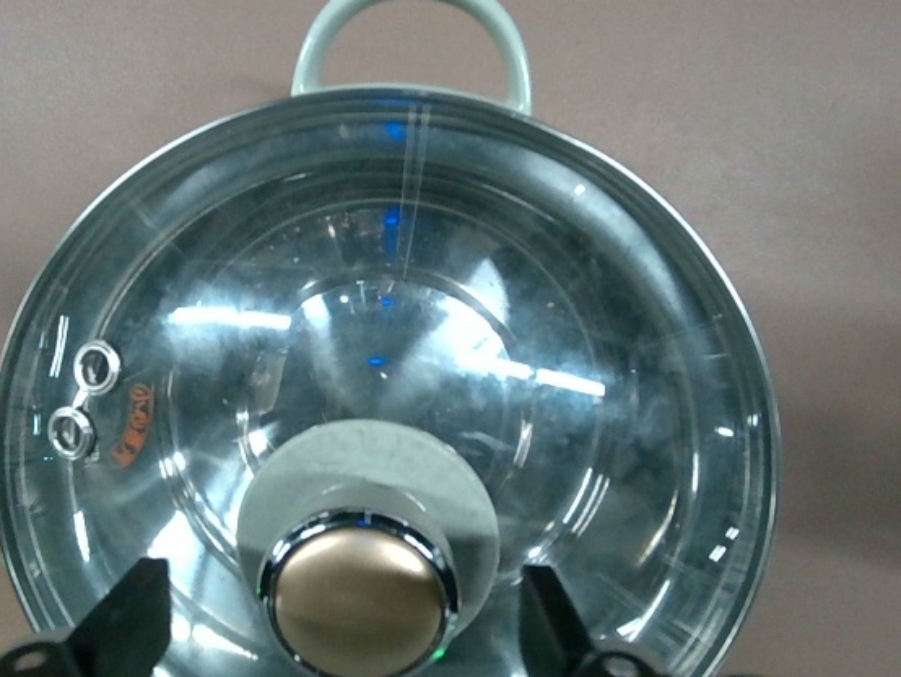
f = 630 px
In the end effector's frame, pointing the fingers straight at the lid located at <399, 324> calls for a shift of 1.4 cm to the right and 7.1 cm up.
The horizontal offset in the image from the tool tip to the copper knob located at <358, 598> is 0.5 cm to the right.
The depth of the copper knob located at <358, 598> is 13.1 cm.
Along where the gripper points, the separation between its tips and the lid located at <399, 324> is 3.5 cm.
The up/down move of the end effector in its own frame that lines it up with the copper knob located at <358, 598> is 1.6 cm up.
